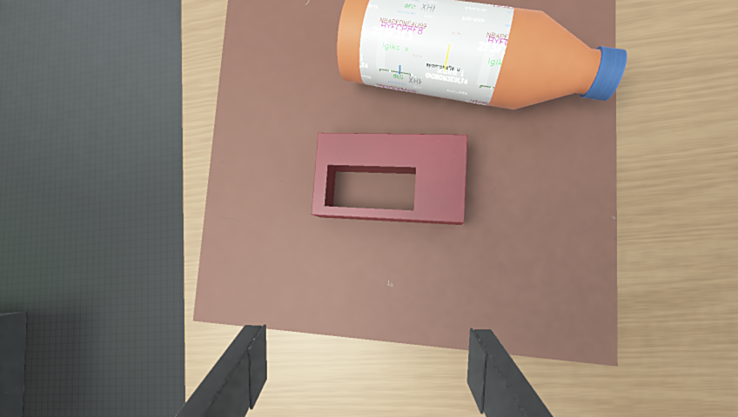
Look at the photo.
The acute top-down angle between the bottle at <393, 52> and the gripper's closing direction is 13 degrees.
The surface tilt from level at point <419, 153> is 0 degrees.
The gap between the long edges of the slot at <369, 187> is 1.1 inches.
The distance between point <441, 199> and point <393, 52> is 3.8 inches.
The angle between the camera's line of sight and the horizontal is 79 degrees.
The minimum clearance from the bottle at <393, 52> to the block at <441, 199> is 0.9 inches.
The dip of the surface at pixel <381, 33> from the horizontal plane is 20 degrees.
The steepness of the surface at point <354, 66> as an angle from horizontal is 65 degrees.
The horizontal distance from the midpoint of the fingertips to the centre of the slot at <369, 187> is 3.2 inches.
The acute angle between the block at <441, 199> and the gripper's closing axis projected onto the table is 3 degrees.
